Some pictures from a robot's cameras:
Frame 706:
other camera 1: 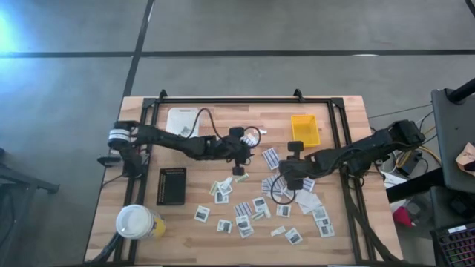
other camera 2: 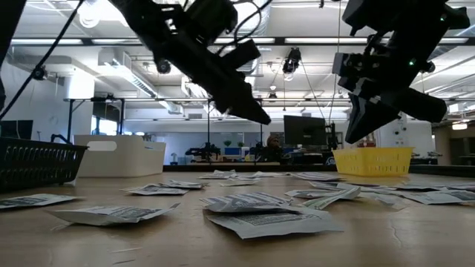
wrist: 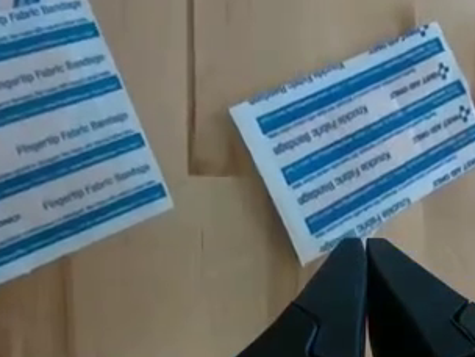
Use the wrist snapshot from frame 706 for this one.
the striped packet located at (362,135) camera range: 17.4 cm
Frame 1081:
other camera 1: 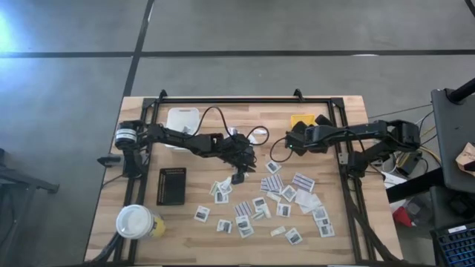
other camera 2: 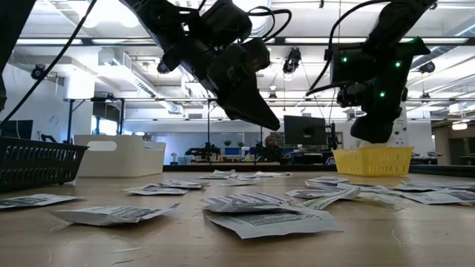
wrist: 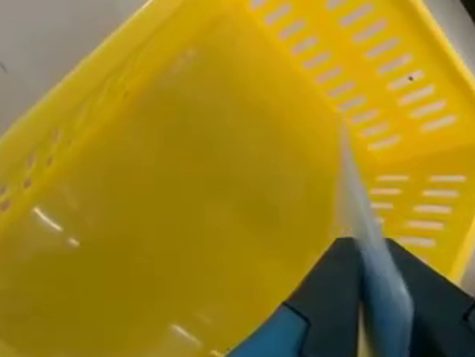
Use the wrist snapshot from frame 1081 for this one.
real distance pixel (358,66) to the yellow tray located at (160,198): 7.9 cm
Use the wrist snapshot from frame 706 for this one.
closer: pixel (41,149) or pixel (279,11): Pixel (41,149)
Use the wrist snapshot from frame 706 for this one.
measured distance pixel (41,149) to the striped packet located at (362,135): 9.9 cm
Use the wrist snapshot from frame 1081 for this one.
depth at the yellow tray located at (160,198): 16.1 cm
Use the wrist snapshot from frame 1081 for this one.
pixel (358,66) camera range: 17.2 cm
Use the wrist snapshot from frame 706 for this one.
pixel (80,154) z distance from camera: 14.8 cm
